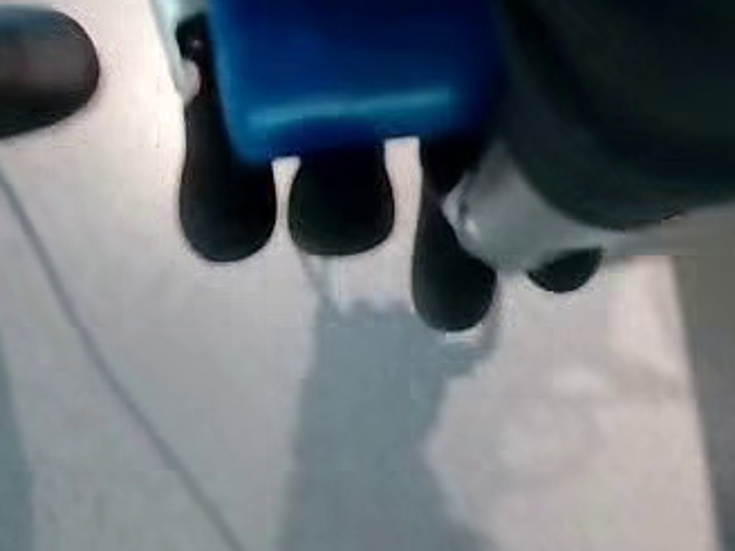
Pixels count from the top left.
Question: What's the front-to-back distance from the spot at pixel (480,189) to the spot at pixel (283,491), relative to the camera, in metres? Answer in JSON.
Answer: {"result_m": 0.306}

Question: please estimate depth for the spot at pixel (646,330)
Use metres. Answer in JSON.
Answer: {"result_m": 0.447}

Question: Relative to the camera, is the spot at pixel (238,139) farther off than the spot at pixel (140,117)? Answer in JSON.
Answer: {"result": false}

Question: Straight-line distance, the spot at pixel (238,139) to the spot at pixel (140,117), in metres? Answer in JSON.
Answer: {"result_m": 0.369}

